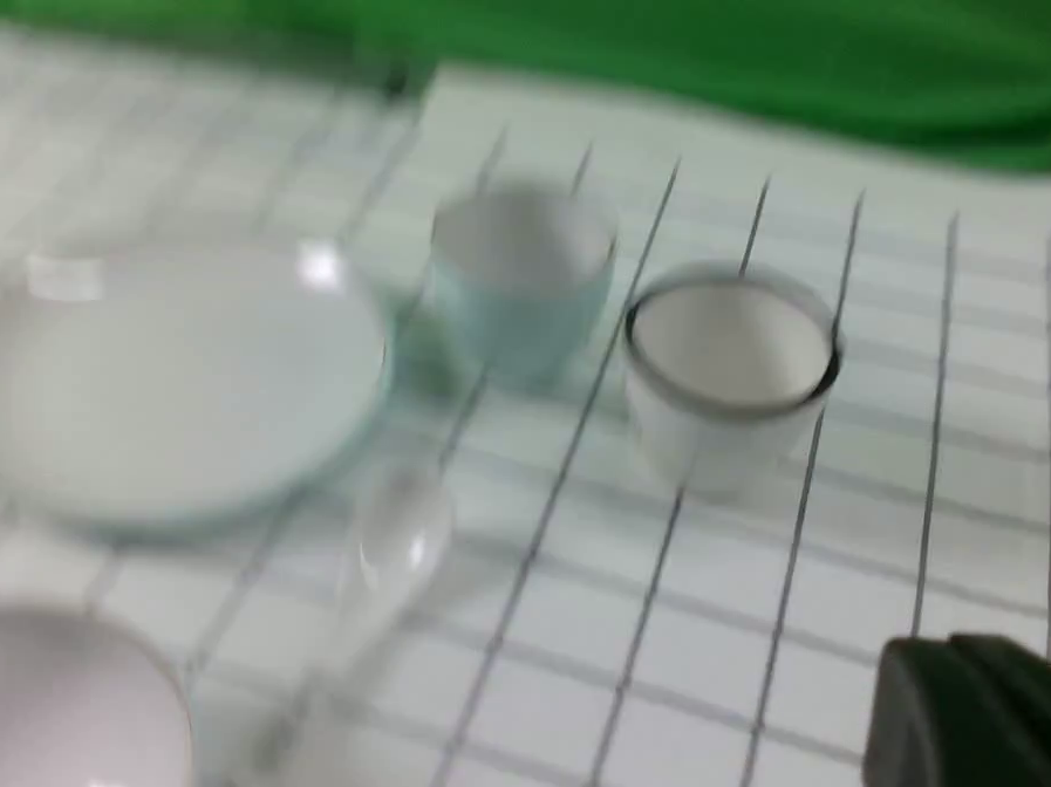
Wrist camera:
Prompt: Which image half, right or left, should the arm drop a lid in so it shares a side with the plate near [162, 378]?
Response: left

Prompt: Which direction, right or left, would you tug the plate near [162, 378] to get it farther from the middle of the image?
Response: left

